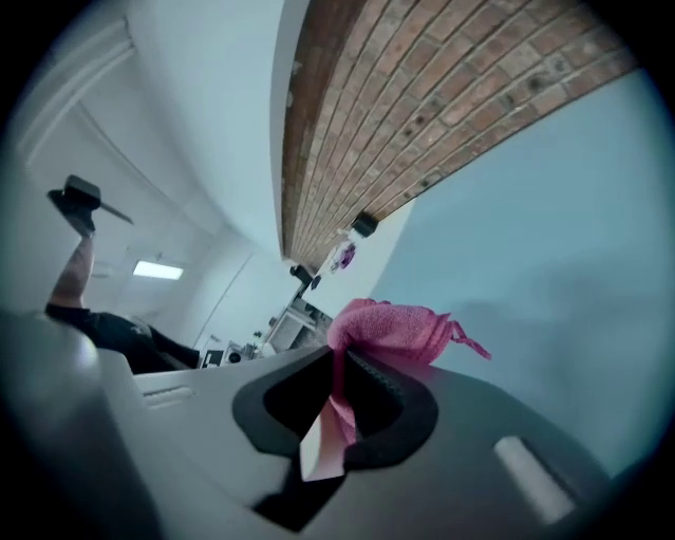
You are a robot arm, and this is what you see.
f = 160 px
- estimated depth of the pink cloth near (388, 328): 3.7in
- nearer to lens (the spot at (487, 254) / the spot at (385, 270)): the spot at (487, 254)
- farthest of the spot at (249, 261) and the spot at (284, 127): the spot at (249, 261)
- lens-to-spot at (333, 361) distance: 3.9in
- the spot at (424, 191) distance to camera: 21.9in
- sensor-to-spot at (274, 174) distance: 32.3in
